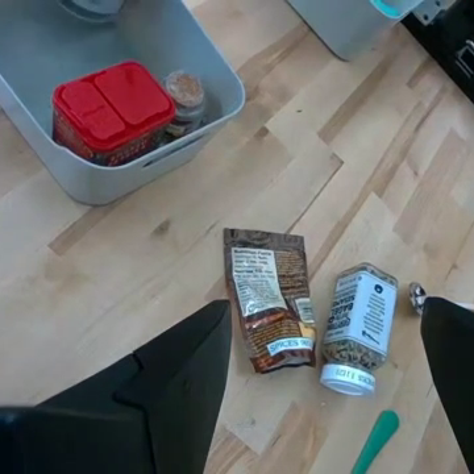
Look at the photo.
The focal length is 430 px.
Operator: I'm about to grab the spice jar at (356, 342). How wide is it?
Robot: Maybe 52 millimeters.
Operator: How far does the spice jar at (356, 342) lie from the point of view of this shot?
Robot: The spice jar at (356, 342) sits about 346 millimeters away.
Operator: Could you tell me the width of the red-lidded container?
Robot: 75 millimeters or so.
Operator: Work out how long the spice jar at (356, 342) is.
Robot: Estimated 111 millimeters.
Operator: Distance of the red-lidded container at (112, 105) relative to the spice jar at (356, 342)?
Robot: About 247 millimeters apart.
